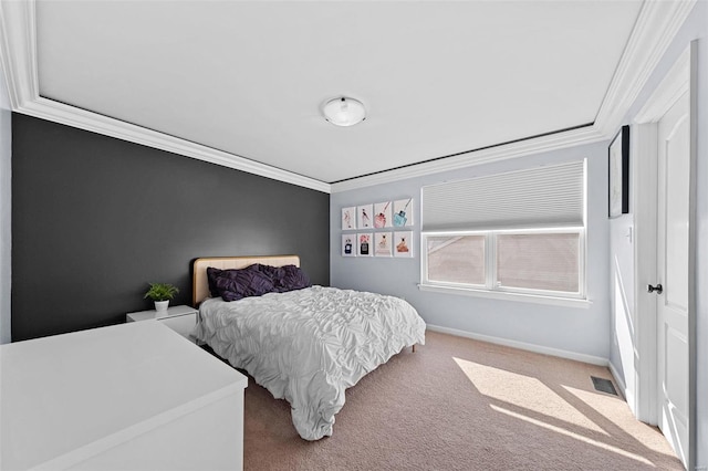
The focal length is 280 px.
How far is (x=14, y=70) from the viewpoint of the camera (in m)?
1.84

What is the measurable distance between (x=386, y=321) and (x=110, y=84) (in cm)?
299

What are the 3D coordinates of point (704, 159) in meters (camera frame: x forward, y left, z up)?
(1.24, -1.58, 0.34)

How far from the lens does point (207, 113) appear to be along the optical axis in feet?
8.30

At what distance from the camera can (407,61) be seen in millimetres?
1840

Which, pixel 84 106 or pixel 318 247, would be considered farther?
pixel 318 247

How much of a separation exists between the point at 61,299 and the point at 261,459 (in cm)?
231

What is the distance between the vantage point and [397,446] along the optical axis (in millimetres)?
1757

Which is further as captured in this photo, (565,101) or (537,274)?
(537,274)

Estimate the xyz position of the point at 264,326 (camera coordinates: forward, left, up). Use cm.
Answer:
(234, 76, -77)

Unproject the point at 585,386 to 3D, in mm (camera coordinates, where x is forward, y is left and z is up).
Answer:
(2434, -2046, -1333)

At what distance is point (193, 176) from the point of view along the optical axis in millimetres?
3340

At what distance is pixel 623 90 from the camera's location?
6.71 feet

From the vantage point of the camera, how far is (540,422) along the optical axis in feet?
6.48

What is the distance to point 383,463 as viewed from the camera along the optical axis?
1622 mm

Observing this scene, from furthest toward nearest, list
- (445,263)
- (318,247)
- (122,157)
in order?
(318,247) → (445,263) → (122,157)

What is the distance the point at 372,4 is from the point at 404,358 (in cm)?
303

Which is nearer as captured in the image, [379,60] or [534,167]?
[379,60]

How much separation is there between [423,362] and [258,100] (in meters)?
2.98

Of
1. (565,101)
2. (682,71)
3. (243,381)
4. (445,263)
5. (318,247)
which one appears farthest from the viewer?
(318,247)

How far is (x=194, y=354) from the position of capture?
0.98 metres

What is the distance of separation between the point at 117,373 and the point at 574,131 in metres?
3.90

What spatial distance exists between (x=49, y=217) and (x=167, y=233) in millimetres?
912
